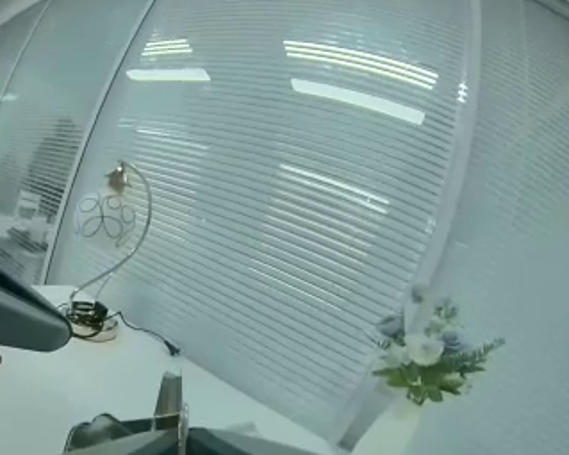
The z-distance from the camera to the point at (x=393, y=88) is 69.2 cm.
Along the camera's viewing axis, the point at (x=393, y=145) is 66.3 cm out.
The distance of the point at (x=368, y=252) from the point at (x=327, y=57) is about 51.7 cm.
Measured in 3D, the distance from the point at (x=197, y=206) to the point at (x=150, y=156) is 24.3 cm.
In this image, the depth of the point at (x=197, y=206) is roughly 70.5 cm.
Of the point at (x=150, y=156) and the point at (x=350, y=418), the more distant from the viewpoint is the point at (x=150, y=156).
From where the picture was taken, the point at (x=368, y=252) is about 62.4 cm away.
